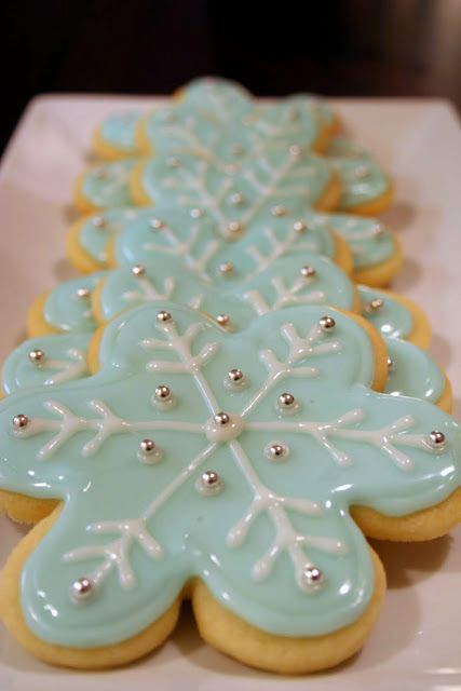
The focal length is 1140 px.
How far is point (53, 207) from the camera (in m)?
0.318
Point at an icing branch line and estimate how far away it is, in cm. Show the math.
Pixel: (92, 423)
Endpoints: (16, 432), (202, 425)
Size in the image = sqrt((202 - 16)^2 + (432 - 425)^2) = 186 px
Physical size: about 3.6 cm
Distance from the camera = focal length * physical size / size in the image = 1140 * 3.6 / 186 = 22.1 cm
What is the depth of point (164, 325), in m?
0.237
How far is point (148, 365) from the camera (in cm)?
23.2
